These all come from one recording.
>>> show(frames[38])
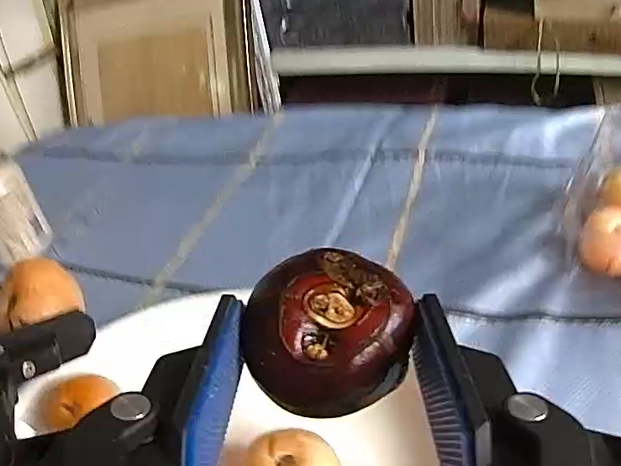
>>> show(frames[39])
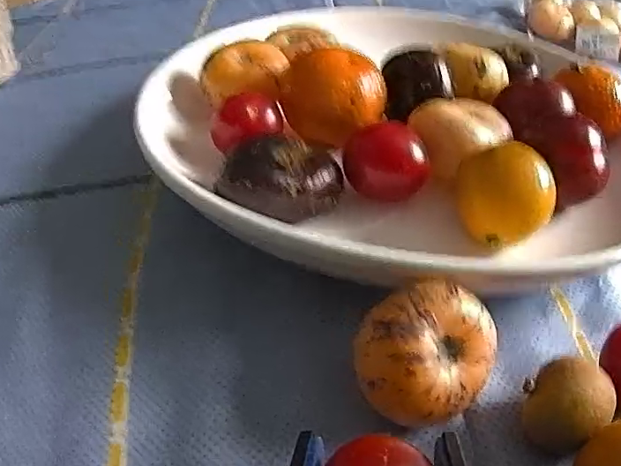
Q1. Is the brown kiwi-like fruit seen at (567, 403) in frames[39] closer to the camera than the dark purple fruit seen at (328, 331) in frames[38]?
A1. no

